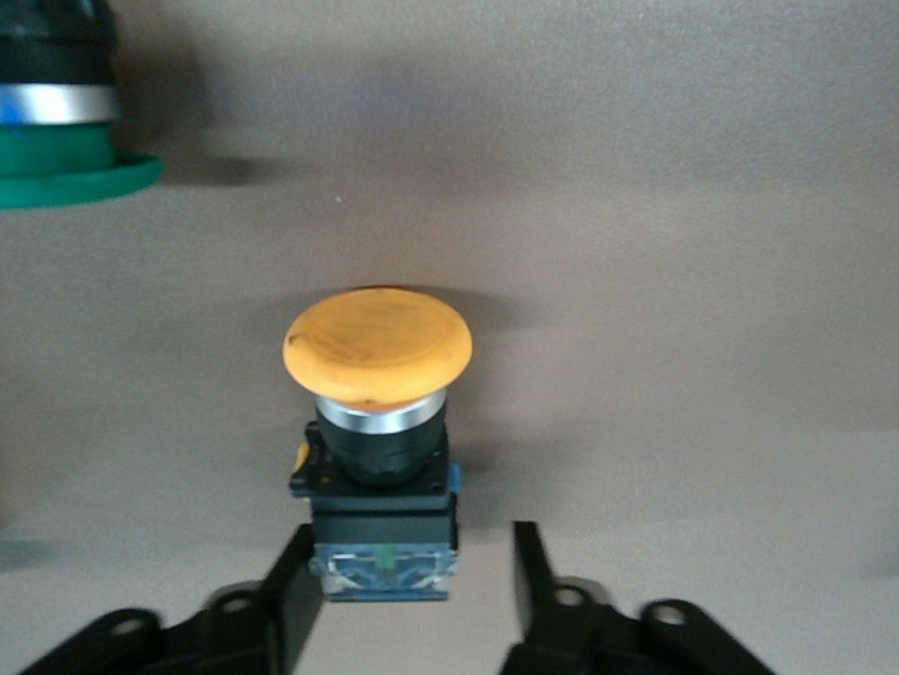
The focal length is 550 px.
Does the yellow-capped button surpass 5 centimeters in width? No
So how far away from us is the yellow-capped button in this picture? 10.8 centimeters
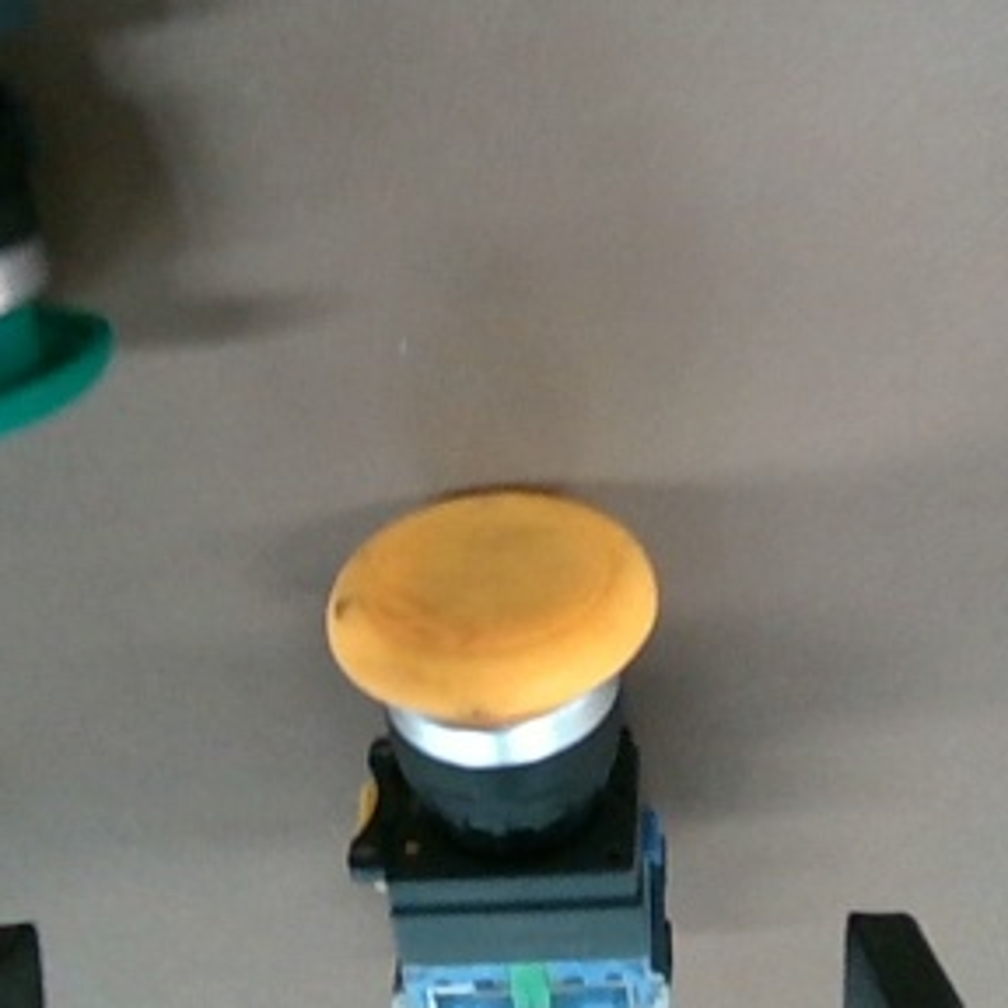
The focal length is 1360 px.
So how far away from us is the yellow-capped button at <484, 610> in this picture? 15.5 centimeters
